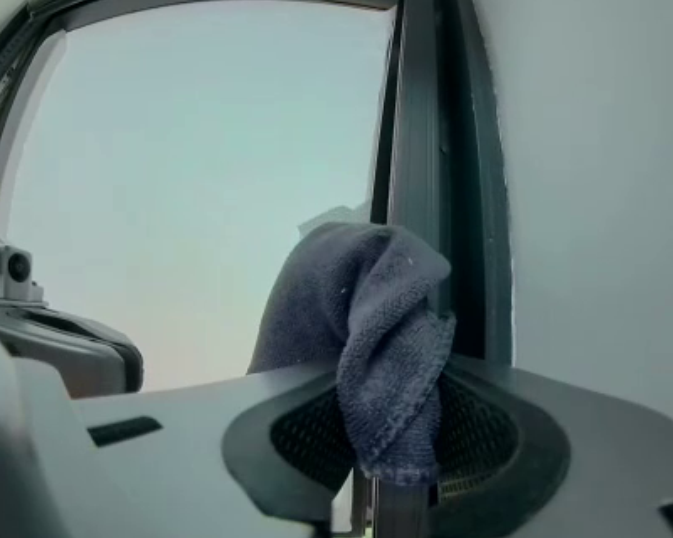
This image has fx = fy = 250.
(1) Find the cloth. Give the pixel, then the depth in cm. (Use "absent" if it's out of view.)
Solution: 384,332, 8.1 cm
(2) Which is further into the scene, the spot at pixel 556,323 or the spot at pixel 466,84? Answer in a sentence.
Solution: Measured from the camera, the farther of the spot at pixel 556,323 and the spot at pixel 466,84 is the spot at pixel 466,84.
